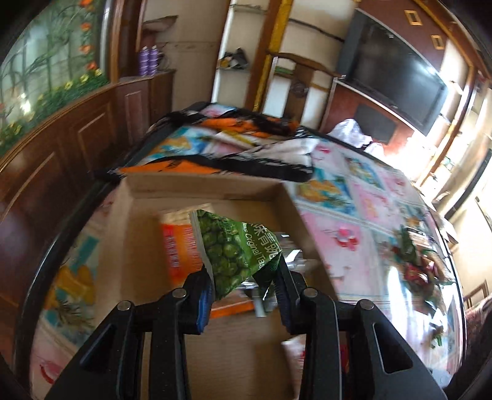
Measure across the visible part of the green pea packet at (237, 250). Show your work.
Real span ~ 4.2 cm
Opposite edges: (201, 258), (278, 242)
Apparent span = sqrt((278 - 201)**2 + (258 - 242)**2) = 79 px
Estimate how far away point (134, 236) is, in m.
0.180
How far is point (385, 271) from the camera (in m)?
0.224
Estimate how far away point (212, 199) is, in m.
0.243
